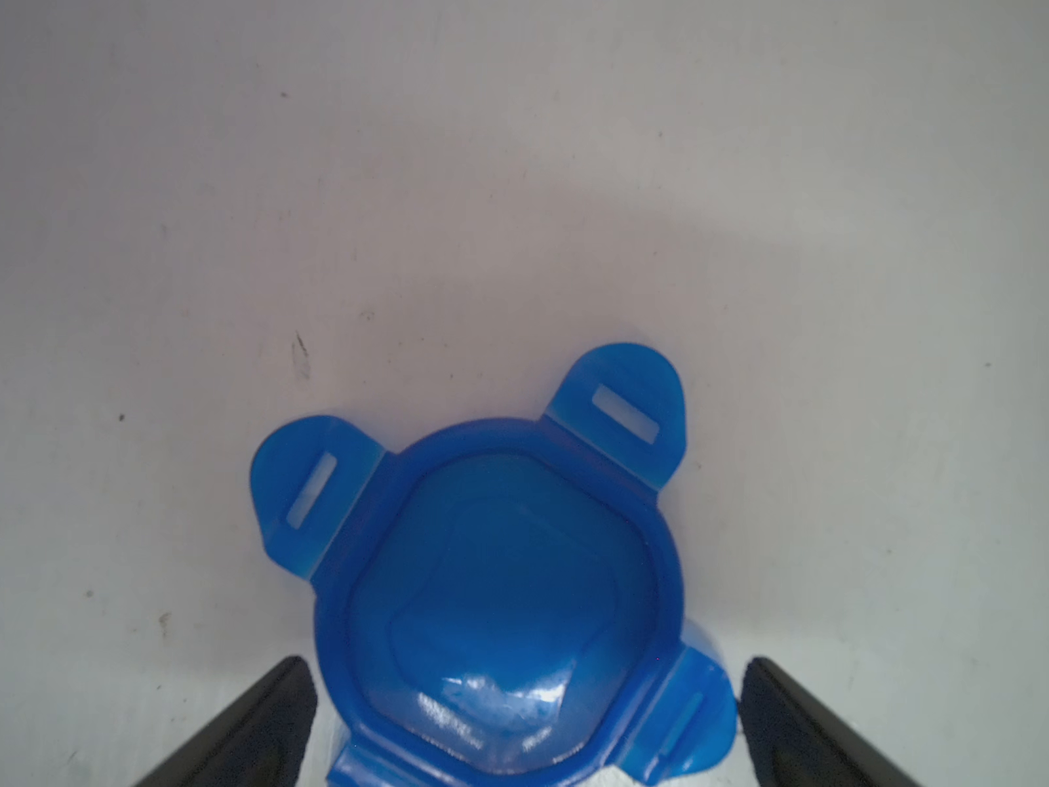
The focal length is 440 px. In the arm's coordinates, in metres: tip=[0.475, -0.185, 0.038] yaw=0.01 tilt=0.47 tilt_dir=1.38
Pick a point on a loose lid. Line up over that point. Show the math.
Loose lid: at (509, 585)
Going straight down, the gripper lands at: (503, 657)
Offset right in the picture ≈ 0.001 m
Offset up in the picture ≈ 0.015 m
Picture right, in the arm's axes = (cos(yaw), sin(yaw)) = (cos(0.01), sin(0.01)) = (1.000, 0.010)
Picture up, in the arm's axes = (-sin(yaw), cos(yaw)) = (-0.010, 1.000)
Move = offset right × picture right + offset up × picture up = 0.001 × (1.000, 0.010) + 0.015 × (-0.010, 1.000) = (0.001, 0.015) m
New position = tip + move = (0.475, -0.185) + (0.001, 0.015) = (0.476, -0.170) m
Length of the move = √(0.001² + 0.015²) = 0.015 m
Already lined up (within 0.02 m)? 0.015 < 0.02, so yes
